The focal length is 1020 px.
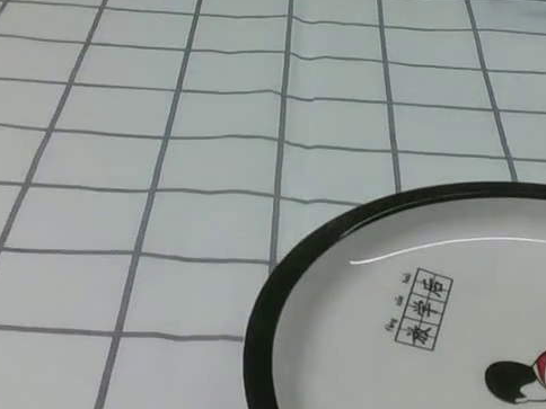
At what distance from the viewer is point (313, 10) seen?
1.716ft

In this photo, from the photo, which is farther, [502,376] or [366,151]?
[366,151]

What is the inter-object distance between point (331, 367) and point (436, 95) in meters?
0.192

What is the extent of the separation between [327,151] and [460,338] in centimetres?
12.1

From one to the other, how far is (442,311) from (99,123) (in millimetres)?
173

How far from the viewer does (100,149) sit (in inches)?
15.99

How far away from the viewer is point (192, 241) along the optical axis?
1.179 feet

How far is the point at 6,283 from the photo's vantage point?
33.7 cm

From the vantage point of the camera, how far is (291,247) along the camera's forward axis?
35.9cm

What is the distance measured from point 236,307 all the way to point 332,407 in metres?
0.058

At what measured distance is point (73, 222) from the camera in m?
0.366

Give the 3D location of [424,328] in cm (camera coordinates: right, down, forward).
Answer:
(4.8, 3.9, 31.8)

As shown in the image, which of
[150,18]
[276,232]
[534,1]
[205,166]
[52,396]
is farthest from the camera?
[534,1]

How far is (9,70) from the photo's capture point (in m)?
0.454

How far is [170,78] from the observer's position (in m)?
0.458

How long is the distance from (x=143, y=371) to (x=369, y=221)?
0.089 metres

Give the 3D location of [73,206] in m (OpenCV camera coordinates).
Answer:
(-0.072, 0.001, 0.374)

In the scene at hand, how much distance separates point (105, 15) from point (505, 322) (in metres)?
0.275

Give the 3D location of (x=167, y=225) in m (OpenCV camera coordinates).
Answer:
(-0.038, 0.008, 0.366)

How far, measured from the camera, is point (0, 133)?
41.2 centimetres

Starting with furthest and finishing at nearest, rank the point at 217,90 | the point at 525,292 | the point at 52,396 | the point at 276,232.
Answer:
the point at 217,90, the point at 276,232, the point at 525,292, the point at 52,396

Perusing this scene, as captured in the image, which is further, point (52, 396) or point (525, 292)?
point (525, 292)

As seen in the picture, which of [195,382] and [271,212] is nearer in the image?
[195,382]
